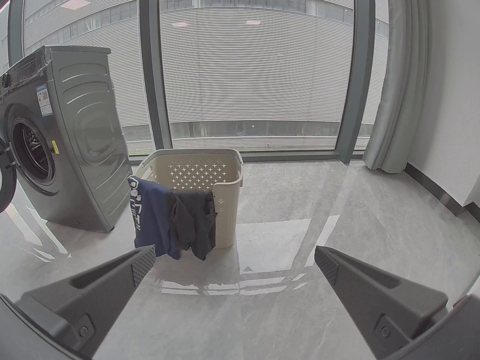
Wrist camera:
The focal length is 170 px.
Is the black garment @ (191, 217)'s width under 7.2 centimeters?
no

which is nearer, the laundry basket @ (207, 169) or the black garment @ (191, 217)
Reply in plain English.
I'd say the black garment.

